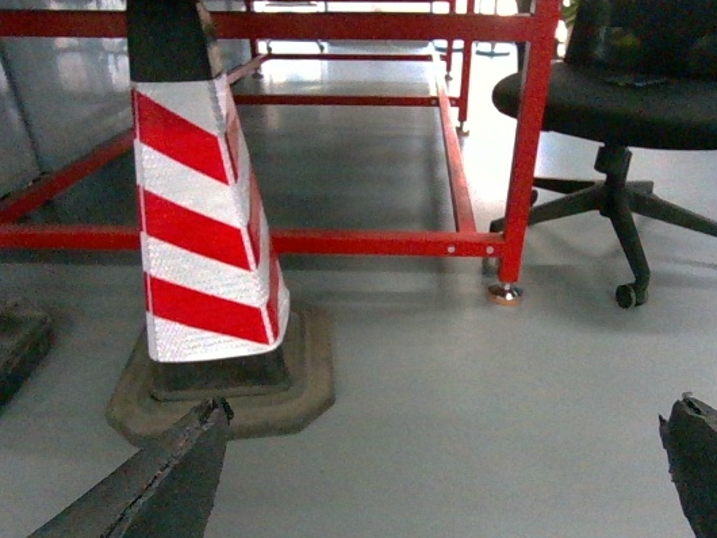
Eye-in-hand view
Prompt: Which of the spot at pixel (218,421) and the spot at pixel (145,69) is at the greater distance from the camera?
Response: My answer is the spot at pixel (145,69).

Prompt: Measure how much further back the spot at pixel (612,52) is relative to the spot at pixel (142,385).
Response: Roughly 47.2 centimetres.

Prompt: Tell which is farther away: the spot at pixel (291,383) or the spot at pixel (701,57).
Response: It would be the spot at pixel (701,57).

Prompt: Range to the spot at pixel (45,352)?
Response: Somewhere near 107.4 centimetres.

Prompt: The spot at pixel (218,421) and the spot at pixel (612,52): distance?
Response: I get 160.0 centimetres.

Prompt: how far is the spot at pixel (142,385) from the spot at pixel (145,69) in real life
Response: Best guess: 51.1 centimetres.

